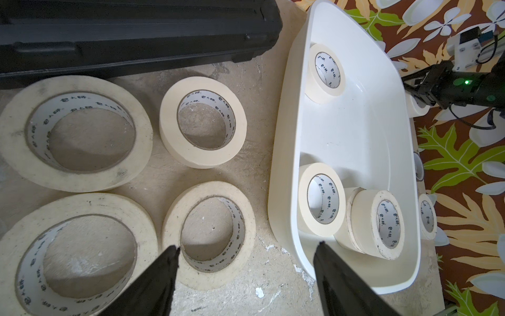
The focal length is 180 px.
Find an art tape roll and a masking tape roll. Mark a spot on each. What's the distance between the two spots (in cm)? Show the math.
Art tape roll: at (193, 90), depth ≈ 23.5 cm
Masking tape roll: at (204, 275), depth ≈ 20.0 cm
Gap across the image ≈ 20.9 cm
Depth gap = 23.5 - 20.0 = 3.5 cm
Straight-line distance = √(gap across the image² + depth gap²) = √(20.9² + 3.5²) = 21.2 cm
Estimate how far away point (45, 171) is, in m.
0.155
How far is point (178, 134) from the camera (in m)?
0.215
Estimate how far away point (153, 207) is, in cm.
22.0
